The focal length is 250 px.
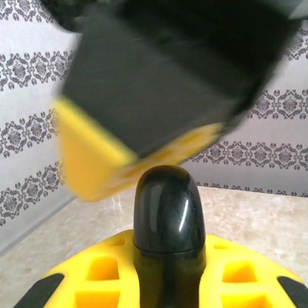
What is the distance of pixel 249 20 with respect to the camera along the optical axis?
6.6 cm

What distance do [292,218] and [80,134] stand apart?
0.544m

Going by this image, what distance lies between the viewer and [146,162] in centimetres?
8.5

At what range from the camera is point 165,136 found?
0.248ft

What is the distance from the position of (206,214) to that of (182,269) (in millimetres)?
514

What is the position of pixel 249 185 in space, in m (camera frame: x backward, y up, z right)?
(-0.688, -0.088, 0.267)

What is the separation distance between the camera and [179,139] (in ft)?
0.258

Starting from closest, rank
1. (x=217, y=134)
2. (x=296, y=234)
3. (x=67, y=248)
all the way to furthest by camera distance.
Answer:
(x=217, y=134), (x=296, y=234), (x=67, y=248)

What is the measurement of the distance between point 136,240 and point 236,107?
0.189 ft

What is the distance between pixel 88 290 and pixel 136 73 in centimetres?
6.2

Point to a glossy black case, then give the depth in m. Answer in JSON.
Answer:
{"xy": [169, 211], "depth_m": 0.069}

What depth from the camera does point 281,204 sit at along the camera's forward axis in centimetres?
55.4

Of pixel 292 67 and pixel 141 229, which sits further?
pixel 292 67

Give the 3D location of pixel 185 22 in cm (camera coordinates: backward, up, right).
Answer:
(-8.2, 4.3, 1.0)

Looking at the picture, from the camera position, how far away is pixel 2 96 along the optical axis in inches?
21.22

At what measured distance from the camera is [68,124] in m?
0.084

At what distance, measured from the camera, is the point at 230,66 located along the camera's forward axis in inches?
3.11

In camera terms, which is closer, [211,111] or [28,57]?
[211,111]
